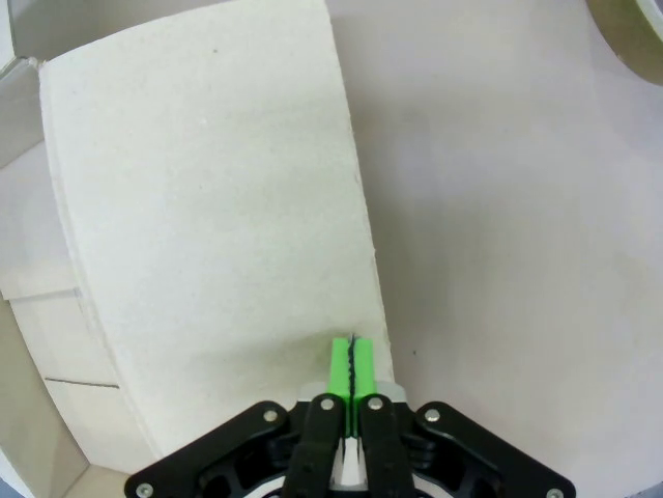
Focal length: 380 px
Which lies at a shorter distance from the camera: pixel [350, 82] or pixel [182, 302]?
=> pixel [182, 302]
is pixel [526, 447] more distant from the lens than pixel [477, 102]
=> yes
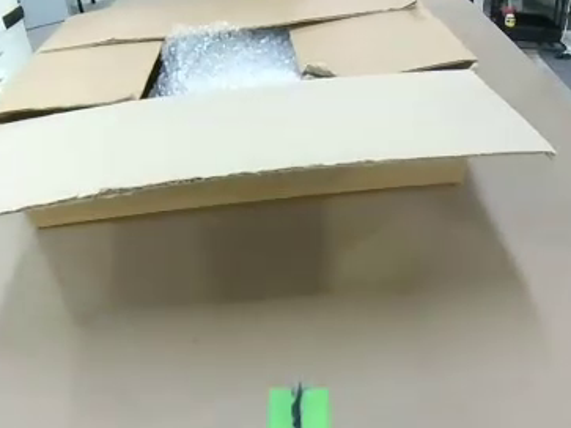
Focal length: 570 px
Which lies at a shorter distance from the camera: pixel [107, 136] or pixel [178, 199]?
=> pixel [107, 136]
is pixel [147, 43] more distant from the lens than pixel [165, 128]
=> yes
